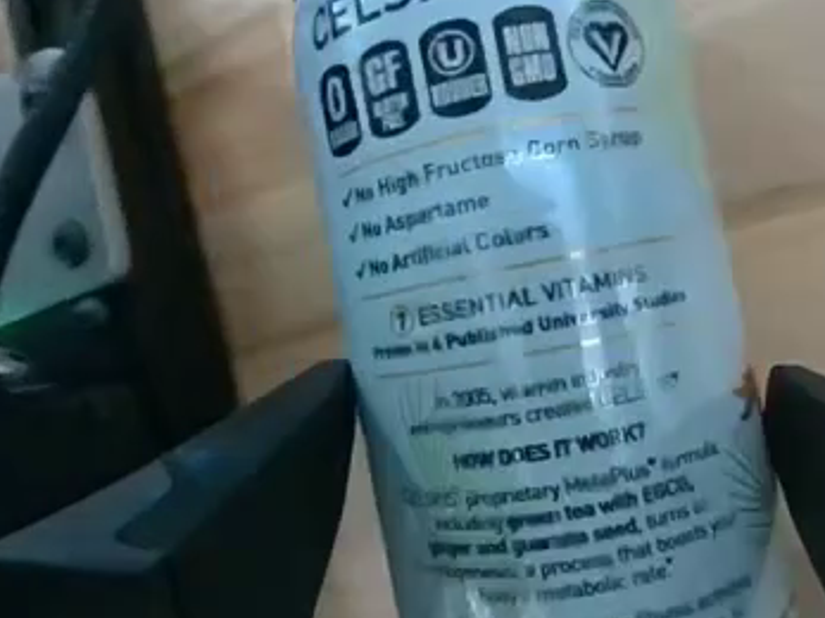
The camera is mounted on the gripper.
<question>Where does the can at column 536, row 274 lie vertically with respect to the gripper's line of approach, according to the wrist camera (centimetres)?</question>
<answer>up by 2.5 cm</answer>
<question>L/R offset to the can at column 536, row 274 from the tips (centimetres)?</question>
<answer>left by 0.5 cm</answer>
